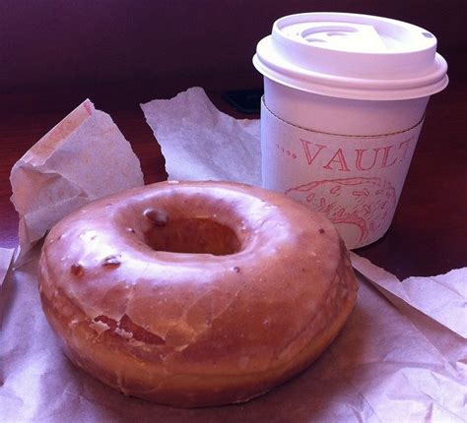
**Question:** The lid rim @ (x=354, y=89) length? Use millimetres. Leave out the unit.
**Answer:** 84

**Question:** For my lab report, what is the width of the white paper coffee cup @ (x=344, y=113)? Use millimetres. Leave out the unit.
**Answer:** 76

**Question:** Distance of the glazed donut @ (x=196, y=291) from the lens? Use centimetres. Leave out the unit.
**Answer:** 36

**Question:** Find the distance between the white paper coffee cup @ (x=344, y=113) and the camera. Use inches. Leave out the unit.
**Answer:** 16

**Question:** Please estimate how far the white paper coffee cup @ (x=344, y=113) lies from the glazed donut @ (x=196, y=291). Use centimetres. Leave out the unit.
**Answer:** 11

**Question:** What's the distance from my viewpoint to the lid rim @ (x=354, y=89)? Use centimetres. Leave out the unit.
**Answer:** 40

